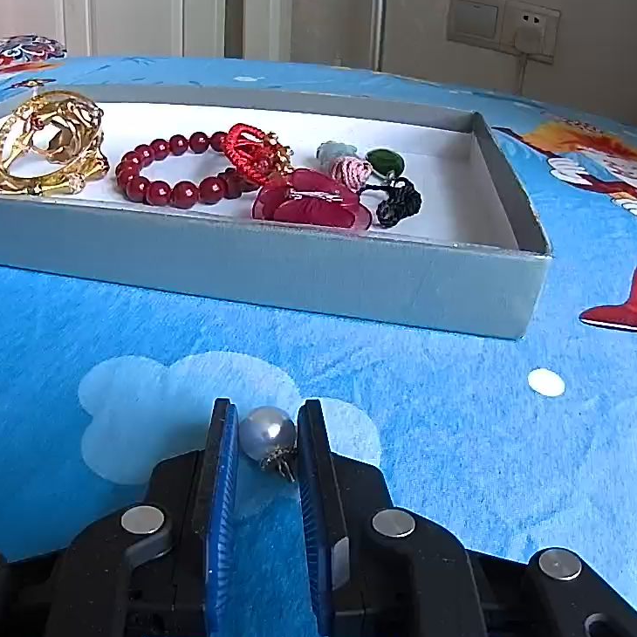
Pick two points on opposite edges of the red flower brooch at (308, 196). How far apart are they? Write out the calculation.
Real size ~ 3.9 cm
Endpoints: (259, 191), (361, 203)
Apparent size = sqrt((361 - 259)**2 + (203 - 191)**2) = 103 px
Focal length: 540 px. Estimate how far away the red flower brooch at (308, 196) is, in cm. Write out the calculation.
Distance = focal length * real size / apparent size = 540 * 3.9 / 103 = 20.4 cm
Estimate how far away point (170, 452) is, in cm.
13.0
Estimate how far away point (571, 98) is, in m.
0.713
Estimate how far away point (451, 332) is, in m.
0.172
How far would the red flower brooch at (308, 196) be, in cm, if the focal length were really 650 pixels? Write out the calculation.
Distance = focal length * real size / apparent size = 650 * 3.9 / 103 = 24.6 cm
